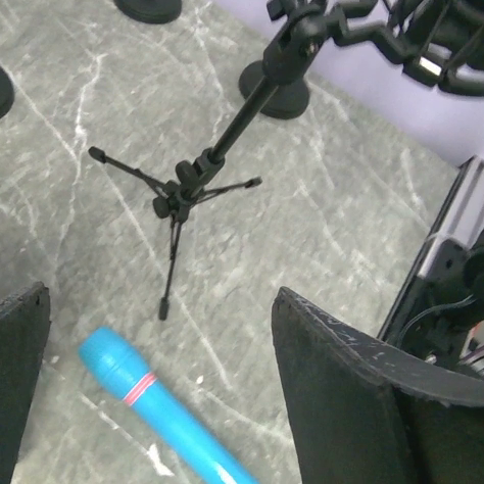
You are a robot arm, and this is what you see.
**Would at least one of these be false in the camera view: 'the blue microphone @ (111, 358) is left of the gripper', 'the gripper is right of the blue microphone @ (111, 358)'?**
no

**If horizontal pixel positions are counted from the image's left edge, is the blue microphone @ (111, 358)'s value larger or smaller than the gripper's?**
smaller

